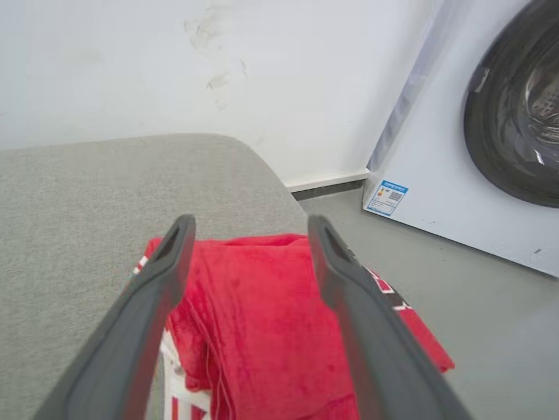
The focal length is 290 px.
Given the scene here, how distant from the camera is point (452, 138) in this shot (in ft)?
2.27

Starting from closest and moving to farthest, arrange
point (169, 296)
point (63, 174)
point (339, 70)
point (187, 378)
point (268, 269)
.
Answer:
point (169, 296)
point (187, 378)
point (268, 269)
point (63, 174)
point (339, 70)

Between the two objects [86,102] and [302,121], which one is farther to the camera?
[302,121]

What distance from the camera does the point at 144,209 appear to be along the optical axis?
0.28 m

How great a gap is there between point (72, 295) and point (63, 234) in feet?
0.22

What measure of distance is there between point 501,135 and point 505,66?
0.14 meters

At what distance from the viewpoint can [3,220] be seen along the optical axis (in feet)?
0.75

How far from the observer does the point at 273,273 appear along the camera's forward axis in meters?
0.21

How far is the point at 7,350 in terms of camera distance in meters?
0.16

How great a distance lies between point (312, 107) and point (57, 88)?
49.1cm

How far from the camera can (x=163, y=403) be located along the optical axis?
0.16 metres

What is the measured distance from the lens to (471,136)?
2.165 ft

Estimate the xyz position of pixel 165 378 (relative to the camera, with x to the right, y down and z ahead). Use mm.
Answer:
(-72, 107, 172)

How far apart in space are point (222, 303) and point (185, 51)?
0.45 metres

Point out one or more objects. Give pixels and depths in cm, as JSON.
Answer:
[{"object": "garment", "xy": [255, 326], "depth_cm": 17.8}]

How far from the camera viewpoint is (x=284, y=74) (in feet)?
1.88

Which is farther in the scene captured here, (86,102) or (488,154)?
(488,154)

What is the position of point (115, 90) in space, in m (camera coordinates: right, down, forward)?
(-0.274, -0.201, 0.445)
